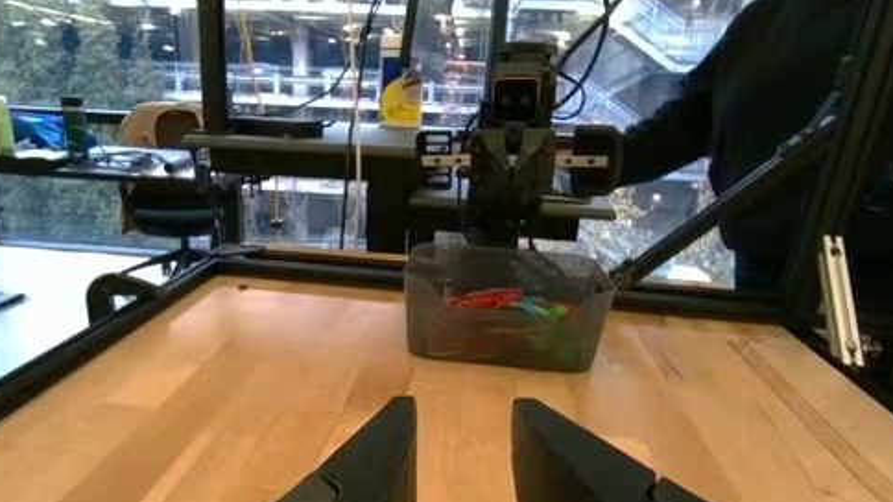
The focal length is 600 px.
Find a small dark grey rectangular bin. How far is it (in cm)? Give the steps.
Position in the image: (508, 305)
Edges: (405, 297), (606, 316)
Span in pixels = √((606 − 405)² + (316 − 297)²) = 202 px
True span ≈ 18.5 cm
Distance from the camera = focal length × true span ÷ span in pixels = 600 × 18.5 ÷ 202 = 55.0 cm
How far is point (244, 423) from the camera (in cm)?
44.8
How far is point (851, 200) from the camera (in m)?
0.647
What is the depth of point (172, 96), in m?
3.404
